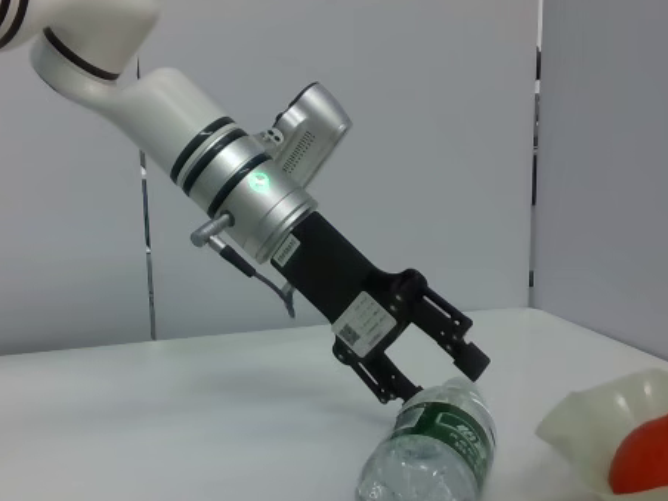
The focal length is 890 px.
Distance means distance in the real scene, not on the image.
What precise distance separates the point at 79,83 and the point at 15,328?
0.37 m

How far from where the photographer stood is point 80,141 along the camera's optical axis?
0.83m

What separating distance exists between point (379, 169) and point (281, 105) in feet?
0.39

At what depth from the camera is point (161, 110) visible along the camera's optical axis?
551 mm

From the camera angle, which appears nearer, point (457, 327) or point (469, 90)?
point (457, 327)

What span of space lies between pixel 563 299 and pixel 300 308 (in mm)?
269

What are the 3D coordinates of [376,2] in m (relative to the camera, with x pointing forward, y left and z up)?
(0.882, -0.041, 0.241)

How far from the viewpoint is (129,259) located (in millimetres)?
865

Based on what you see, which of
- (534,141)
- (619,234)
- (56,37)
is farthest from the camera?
(534,141)

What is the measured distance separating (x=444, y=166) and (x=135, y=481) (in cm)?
51.1

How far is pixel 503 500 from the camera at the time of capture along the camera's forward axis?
509 millimetres

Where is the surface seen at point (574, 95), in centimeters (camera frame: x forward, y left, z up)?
(88.0, -23.2, 15.0)

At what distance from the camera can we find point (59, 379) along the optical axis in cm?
73.4

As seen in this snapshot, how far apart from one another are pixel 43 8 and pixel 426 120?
0.48 meters

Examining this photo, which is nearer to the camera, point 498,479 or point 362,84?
point 498,479

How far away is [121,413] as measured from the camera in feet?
2.14

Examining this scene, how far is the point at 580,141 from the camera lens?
34.52 inches

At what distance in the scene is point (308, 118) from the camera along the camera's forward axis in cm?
56.7

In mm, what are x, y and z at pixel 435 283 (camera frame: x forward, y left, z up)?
(950, -107, -35)

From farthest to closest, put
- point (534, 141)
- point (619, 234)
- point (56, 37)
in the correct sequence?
1. point (534, 141)
2. point (619, 234)
3. point (56, 37)

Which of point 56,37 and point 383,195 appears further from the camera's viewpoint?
point 383,195

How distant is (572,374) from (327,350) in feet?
0.71

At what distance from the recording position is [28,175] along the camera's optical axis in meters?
0.83
